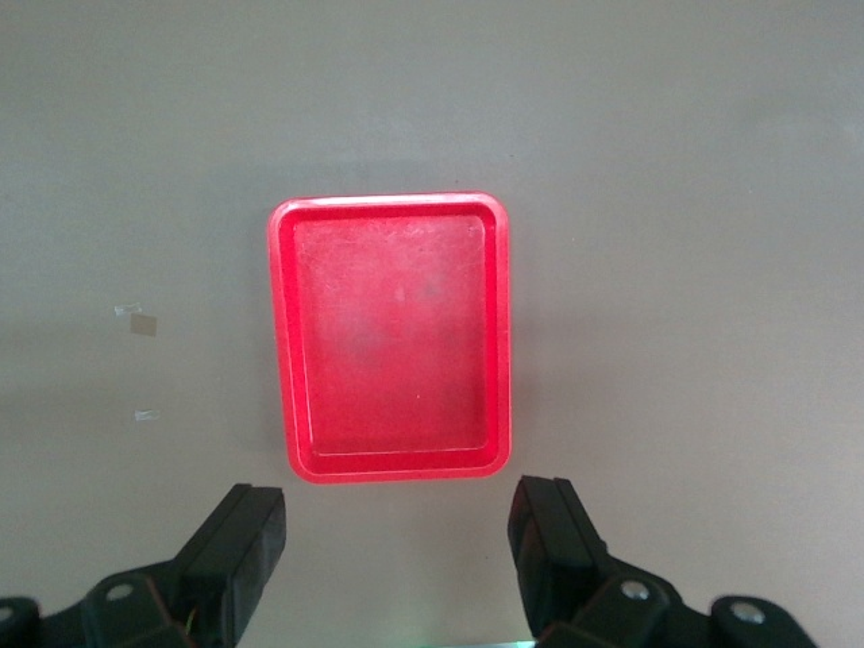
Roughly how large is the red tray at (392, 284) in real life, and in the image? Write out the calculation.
Real size: about 32.8 cm
Edge pixels: (387, 196), (396, 478)
Size in pixels = sqrt((396 - 387)^2 + (478 - 196)^2) = 282 px
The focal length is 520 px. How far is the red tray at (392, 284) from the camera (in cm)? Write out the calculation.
Distance = focal length * real size / size in pixels = 520 * 32.8 / 282 = 60.5 cm
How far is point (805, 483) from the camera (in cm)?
66.6
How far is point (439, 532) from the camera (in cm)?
67.0
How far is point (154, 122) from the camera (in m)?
0.577
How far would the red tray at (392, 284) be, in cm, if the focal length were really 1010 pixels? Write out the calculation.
Distance = focal length * real size / size in pixels = 1010 * 32.8 / 282 = 117.5 cm
